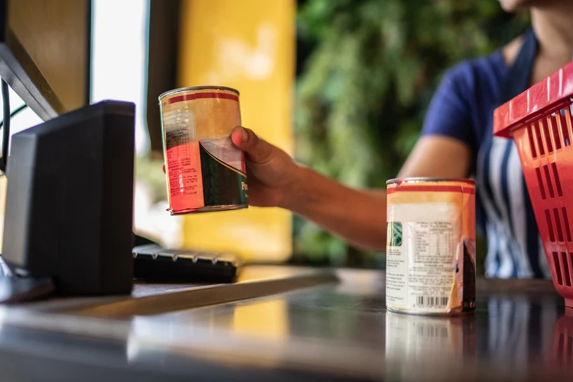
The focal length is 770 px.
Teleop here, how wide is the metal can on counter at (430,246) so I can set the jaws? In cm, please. 7.3 centimeters
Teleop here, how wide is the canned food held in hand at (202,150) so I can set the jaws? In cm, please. 7.0 centimeters
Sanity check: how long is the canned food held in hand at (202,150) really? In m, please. 0.112 meters
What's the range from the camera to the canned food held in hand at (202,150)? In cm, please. 69.0 centimeters
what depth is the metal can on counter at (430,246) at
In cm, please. 63.3 centimeters
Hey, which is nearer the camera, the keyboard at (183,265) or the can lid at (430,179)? The can lid
